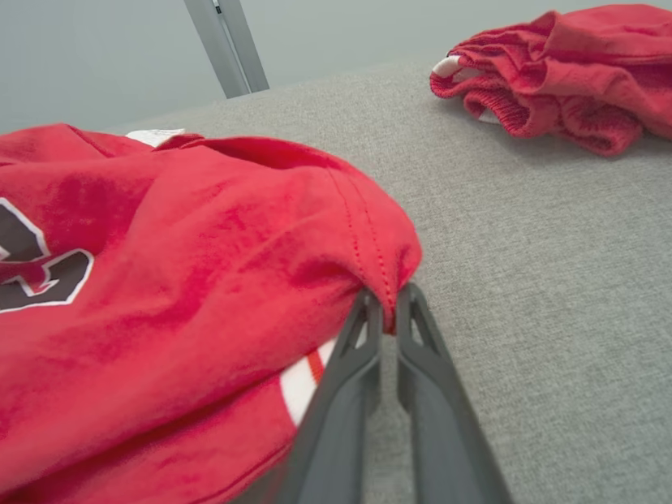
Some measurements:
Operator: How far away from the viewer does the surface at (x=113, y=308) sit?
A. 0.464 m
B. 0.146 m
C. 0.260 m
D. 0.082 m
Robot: B
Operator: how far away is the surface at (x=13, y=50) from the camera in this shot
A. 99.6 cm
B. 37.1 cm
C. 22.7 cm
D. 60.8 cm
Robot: D
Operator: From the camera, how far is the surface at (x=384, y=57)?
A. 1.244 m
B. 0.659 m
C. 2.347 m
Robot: B
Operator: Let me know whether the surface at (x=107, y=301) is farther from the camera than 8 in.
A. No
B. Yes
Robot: A
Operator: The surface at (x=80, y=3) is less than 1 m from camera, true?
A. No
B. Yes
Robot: B
